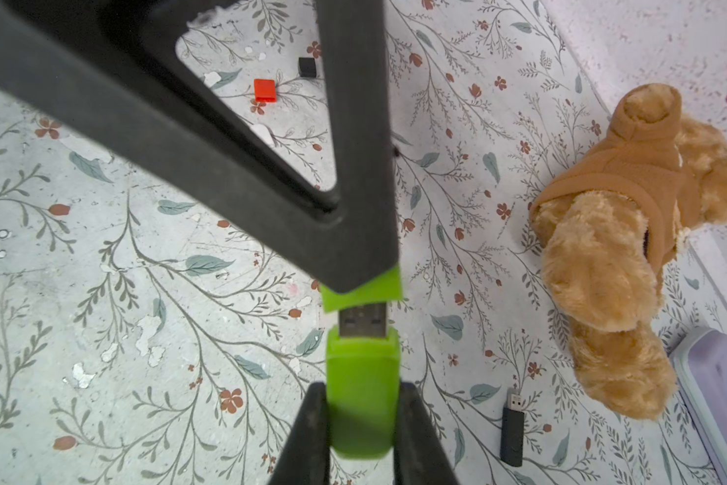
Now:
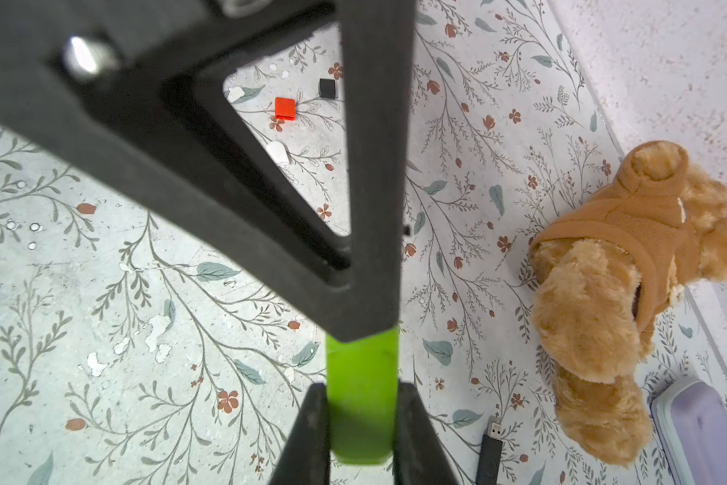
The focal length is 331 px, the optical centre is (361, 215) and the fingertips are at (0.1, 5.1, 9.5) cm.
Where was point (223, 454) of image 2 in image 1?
[231, 458]
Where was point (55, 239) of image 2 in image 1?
[27, 245]
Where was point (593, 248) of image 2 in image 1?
[596, 199]
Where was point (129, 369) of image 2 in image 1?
[120, 377]
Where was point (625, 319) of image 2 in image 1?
[639, 261]
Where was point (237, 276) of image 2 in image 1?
[230, 267]
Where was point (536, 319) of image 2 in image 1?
[547, 276]
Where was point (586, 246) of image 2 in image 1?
[589, 198]
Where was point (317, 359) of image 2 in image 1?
[321, 346]
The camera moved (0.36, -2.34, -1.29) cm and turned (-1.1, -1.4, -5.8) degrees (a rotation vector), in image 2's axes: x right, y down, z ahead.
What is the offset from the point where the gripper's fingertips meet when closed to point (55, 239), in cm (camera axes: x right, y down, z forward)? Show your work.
In image 1: (27, 245)
Lens distortion: small
Without the rotation = (27, 245) rotated by (1.1, 1.4, 5.8) degrees = (42, 205)
Parallax in y = 205 - 239 = -34 px
Pixels from centre = 205 - 215 = -10 px
Depth = (focal length × move down - pixels from centre × move ahead) / parallax = (331 × (-2.34) - (-10) × (-1.29)) / (-34) = (-774.54 - 12.9) / (-34) = -787.44 / (-34) = 23.2 cm
Right of the camera ≈ -21.6 cm
Down from the camera ≈ 1.6 cm
From the fingertips = (right, down, depth) - fingertips = (-21.6, 1.6, 23.2) - (0.1, 5.1, 9.5) = (-21.7, -3.5, 13.7) cm
Between the fingers? no
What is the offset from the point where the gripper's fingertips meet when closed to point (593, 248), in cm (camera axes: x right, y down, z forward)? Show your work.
In image 1: (596, 199)
Lens distortion: small, but non-square pixels can throw off triangulation
Depth by eye ≈ 27.6 cm
Right of the camera ≈ 19.4 cm
Down from the camera ≈ 2.6 cm
From the fingertips = (right, down, depth) - fingertips = (19.4, 2.6, 27.6) - (0.1, 5.1, 9.5) = (19.3, -2.5, 18.1) cm
Between the fingers? no
